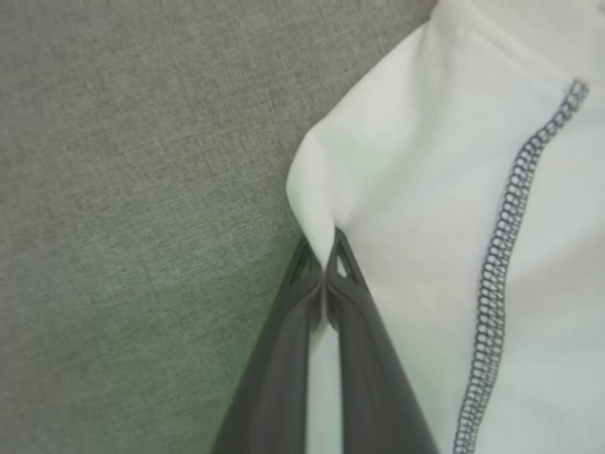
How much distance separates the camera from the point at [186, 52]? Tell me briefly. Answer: About 8.2cm from the camera.
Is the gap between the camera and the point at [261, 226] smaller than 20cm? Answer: yep
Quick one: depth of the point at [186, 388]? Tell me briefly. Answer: It's roughly 9.8cm from the lens.
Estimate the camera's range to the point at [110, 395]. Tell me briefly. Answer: Depth: 10.0cm.
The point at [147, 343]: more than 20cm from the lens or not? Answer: nope
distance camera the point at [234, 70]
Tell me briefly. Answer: I'd estimate 8.3cm.
